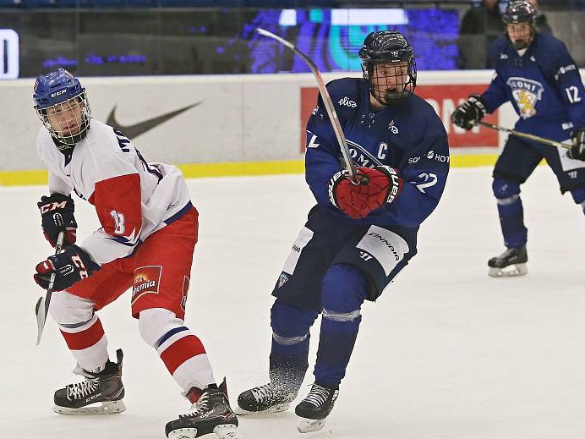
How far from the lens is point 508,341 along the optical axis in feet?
28.9

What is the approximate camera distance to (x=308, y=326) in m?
6.98

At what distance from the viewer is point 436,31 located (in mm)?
20425

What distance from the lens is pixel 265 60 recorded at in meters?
18.9

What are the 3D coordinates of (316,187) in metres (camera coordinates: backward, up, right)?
(-6.73, 0.08, 0.06)

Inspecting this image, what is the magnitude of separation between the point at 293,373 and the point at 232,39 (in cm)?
1238

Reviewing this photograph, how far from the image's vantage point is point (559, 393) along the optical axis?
7.37 meters

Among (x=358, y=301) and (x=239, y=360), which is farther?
(x=239, y=360)

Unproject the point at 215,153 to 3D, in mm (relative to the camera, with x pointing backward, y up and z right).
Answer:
(-18050, 455, -534)

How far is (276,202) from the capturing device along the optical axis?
1580cm

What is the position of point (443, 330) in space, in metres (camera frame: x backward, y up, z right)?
(-9.17, -0.39, 0.53)

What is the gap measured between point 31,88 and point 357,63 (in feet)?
11.4

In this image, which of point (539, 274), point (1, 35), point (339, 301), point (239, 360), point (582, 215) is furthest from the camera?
point (1, 35)

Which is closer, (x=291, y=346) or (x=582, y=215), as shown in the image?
(x=291, y=346)

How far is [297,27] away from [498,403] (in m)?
12.9

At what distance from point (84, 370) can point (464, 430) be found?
3.64 feet

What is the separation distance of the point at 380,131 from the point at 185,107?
11.2m

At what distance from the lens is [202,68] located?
745 inches

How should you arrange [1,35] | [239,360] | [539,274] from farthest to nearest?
[1,35] → [539,274] → [239,360]

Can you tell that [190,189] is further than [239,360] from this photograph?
Yes

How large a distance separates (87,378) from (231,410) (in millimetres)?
876

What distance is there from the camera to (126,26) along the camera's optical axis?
19.2 metres

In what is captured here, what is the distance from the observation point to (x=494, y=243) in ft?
42.8
